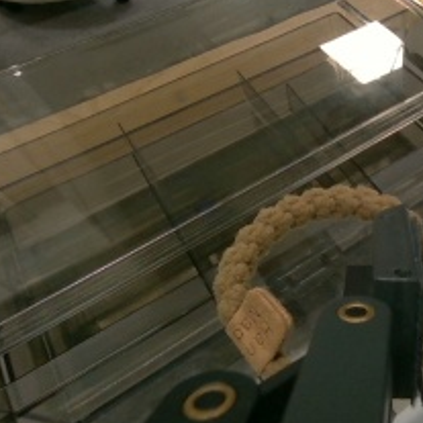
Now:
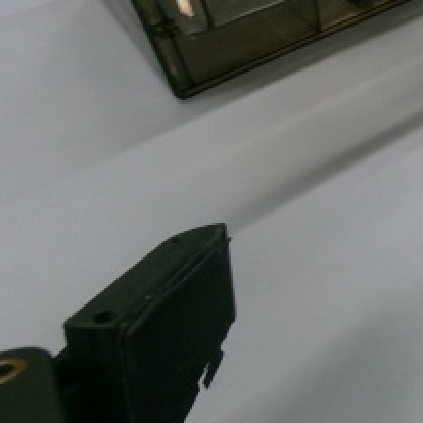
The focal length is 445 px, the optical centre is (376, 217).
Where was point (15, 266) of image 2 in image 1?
out of view
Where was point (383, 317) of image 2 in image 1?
out of view
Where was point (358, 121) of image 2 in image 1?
out of view
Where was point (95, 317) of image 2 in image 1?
on the gripper
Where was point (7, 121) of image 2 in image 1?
out of view
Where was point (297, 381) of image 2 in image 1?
out of view
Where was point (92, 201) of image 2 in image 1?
out of view
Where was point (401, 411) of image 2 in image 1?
out of view
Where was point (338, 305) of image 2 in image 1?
out of view
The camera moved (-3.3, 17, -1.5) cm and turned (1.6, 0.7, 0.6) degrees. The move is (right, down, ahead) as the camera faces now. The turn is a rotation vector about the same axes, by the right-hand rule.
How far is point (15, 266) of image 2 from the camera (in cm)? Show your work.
Match in image 1: out of view, so can't triangulate
Estimated depth: about 16.3 cm
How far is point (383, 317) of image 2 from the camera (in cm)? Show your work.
Match in image 1: out of view, so can't triangulate
Estimated depth: about 15.4 cm
